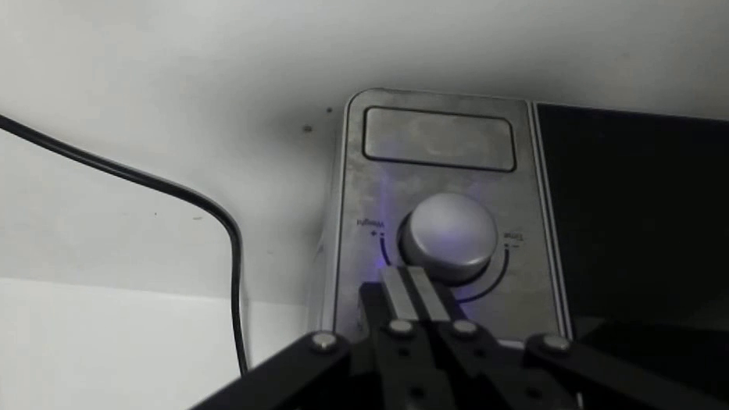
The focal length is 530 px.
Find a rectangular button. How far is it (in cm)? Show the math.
Pixel: (448, 140)
Edges: (365, 132), (513, 146)
Size in pixels = √((513 - 365)² + (146 - 132)²) = 149 px
Actual size ≈ 5.9 cm
Depth = focal length × actual size / size in pixels = 530 × 5.9 / 149 = 21.0 cm
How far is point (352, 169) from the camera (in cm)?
20.5
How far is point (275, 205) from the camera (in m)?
0.344
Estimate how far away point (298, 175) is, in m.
0.313
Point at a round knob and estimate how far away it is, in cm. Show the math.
Pixel: (448, 240)
Edges: (411, 212), (488, 261)
Size in pixels = √((488 - 411)² + (261 - 212)²) = 91 px
Actual size ≈ 3.0 cm
Depth = focal length × actual size / size in pixels = 530 × 3.0 / 91 = 17.5 cm
